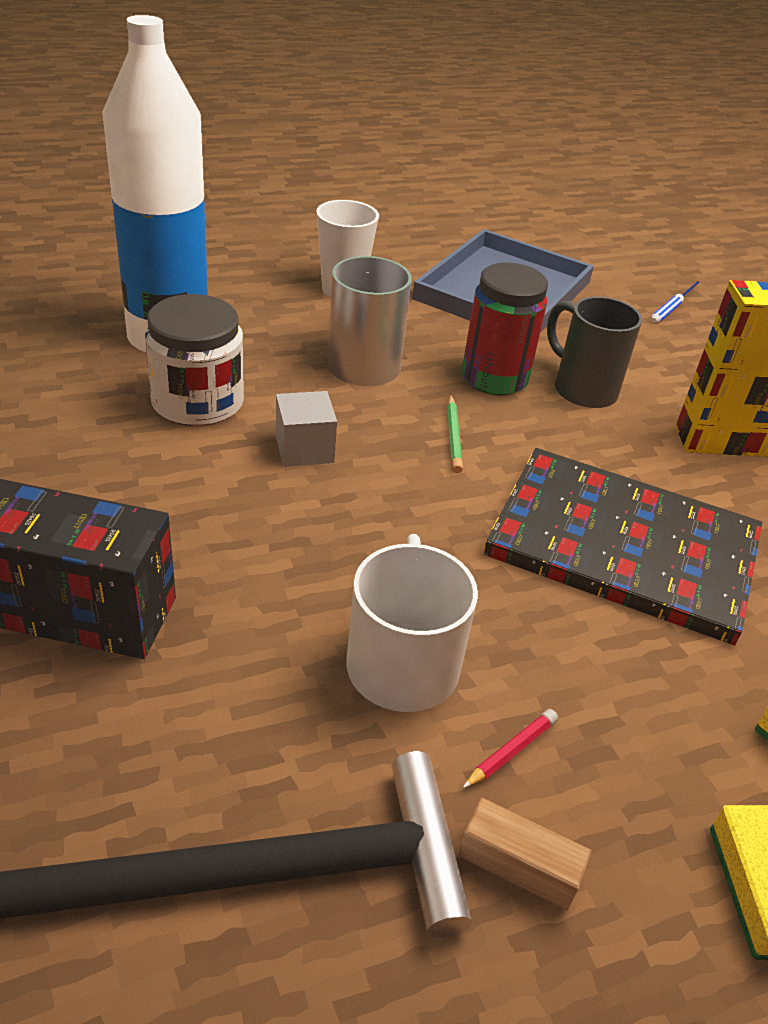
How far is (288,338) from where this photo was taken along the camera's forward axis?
101.7 centimetres

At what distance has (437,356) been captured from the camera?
1.02m

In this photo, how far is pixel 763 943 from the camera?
536 millimetres

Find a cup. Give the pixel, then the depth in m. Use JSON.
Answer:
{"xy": [344, 236], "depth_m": 1.028}

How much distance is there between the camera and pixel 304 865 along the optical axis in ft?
1.79

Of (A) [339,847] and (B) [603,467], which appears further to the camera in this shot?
(B) [603,467]

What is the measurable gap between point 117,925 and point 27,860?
0.07 meters

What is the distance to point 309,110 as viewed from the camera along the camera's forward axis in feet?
5.12

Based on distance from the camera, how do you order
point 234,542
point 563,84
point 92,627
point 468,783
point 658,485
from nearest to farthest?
point 468,783 → point 92,627 → point 234,542 → point 658,485 → point 563,84

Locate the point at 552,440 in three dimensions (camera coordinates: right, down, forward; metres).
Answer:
(0.168, -0.071, 0.919)

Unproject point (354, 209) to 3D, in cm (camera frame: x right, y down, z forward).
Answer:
(-3.4, -35.3, 107.4)

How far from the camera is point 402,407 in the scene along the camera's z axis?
938mm

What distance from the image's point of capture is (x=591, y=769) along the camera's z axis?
0.64 meters

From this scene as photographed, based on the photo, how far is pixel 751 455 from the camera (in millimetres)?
928

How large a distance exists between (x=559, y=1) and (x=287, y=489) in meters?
2.01

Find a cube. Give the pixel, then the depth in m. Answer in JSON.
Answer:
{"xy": [305, 428], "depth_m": 0.827}

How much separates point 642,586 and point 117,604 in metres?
0.41

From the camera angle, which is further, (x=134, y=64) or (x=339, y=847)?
(x=134, y=64)

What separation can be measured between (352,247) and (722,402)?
43.8 centimetres
